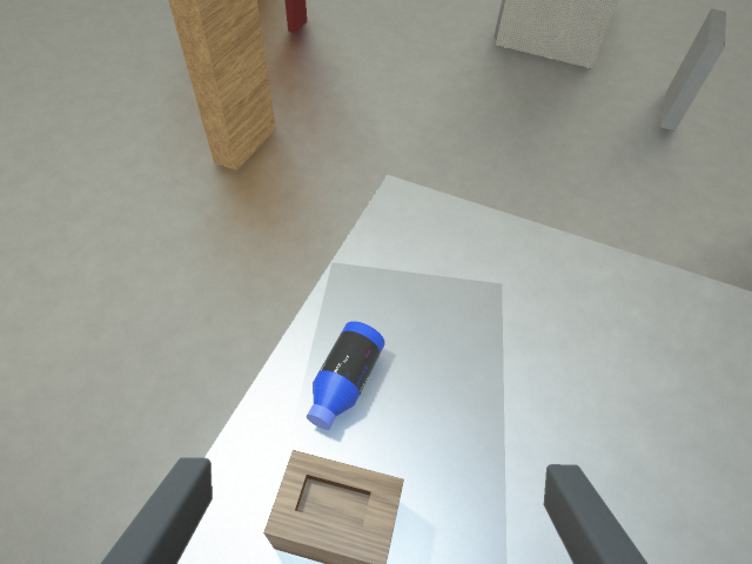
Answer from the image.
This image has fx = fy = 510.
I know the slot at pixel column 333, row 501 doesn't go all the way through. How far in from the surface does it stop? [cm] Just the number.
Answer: 1.3
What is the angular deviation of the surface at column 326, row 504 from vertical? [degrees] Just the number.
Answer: 90
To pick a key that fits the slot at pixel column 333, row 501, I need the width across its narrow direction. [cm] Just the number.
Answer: 3.3
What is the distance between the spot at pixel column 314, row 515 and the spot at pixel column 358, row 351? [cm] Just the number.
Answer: 18.1
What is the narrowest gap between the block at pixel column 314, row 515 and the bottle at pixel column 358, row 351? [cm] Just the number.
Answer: 4.7
